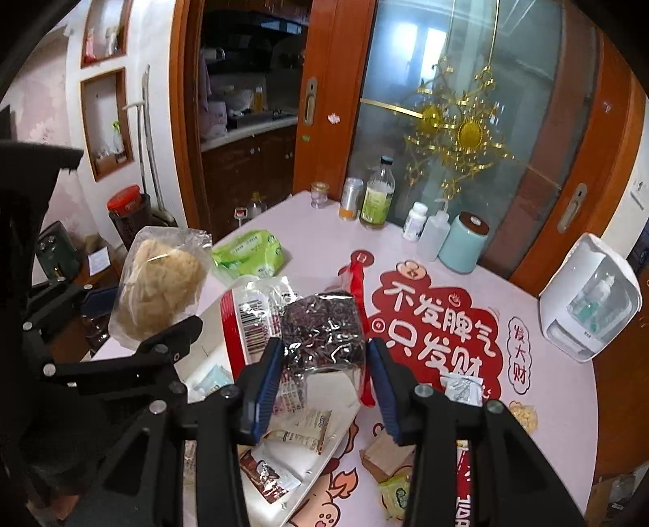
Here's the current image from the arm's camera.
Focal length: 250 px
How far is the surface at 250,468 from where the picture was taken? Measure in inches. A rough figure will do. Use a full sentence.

The camera is separated from the surface at 250,468 by 9 inches.

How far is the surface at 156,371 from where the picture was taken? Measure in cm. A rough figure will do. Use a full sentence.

Seen from the camera, the surface at 156,371 lies at a depth of 9 centimeters.

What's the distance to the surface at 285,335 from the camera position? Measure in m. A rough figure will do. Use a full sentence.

In camera coordinates, the surface at 285,335 has a depth of 0.11 meters.

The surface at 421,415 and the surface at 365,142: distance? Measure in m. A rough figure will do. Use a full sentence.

Taking depth into account, the surface at 421,415 and the surface at 365,142 are 0.70 meters apart.

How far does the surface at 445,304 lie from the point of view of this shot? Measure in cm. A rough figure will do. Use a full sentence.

The distance from the camera to the surface at 445,304 is 50 centimeters.

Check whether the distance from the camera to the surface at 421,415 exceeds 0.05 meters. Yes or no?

Yes.

